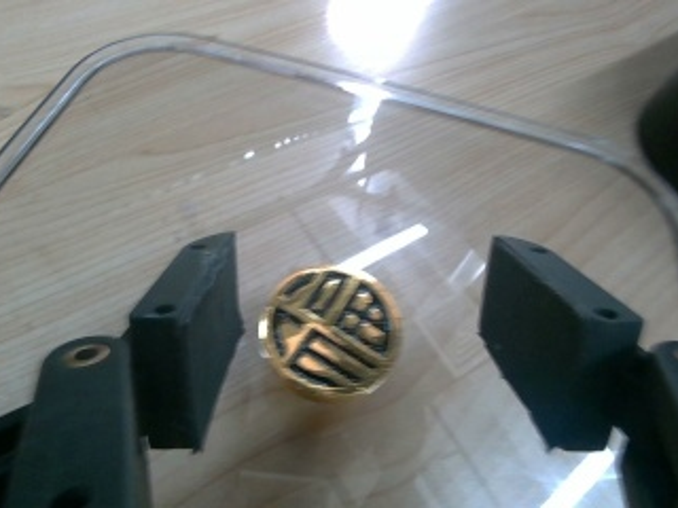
[INFO] distance from camera to the surface at (422, 310) (cm): 15.0
[INFO] measured distance the surface at (547, 343) to the surface at (278, 223) (cm): 10.0
[INFO] distance the surface at (424, 441) to the surface at (153, 176) (cm): 12.6
[INFO] camera depth of the surface at (210, 138) (cm): 17.5
[INFO] closer to viewer the surface at (153, 176) vs the surface at (424, 441): surface at (424, 441)
